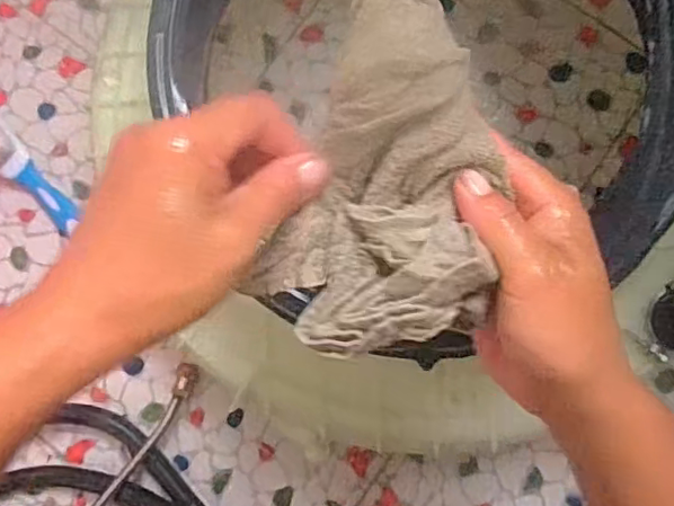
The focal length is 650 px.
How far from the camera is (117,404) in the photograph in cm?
58.8

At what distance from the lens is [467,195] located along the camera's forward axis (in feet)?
0.847

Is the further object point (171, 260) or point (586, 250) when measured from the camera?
point (586, 250)

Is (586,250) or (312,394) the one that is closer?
(586,250)

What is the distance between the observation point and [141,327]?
226mm

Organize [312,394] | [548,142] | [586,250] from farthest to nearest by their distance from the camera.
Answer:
[548,142], [312,394], [586,250]

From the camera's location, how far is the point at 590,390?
0.244m

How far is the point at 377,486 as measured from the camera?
562mm

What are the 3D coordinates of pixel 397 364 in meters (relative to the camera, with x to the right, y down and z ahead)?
(0.044, 0.078, 0.460)

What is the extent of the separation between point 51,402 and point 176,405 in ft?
1.187

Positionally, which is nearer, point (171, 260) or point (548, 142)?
point (171, 260)

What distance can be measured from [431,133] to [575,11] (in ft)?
1.275

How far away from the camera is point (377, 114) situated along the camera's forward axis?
9.86 inches

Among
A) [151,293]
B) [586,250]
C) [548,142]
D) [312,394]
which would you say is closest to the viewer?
[151,293]

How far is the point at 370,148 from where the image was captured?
0.862ft

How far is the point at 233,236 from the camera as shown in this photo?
0.760 feet

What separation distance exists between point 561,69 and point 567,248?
0.366 m

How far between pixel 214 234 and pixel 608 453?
172 mm

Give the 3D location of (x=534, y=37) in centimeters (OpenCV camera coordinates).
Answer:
(17.8, -19.3, 56.2)

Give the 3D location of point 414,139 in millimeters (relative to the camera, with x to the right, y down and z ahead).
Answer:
(31, -45, 252)

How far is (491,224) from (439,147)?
3.7cm

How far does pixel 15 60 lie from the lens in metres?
0.611

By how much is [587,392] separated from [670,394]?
1.157ft
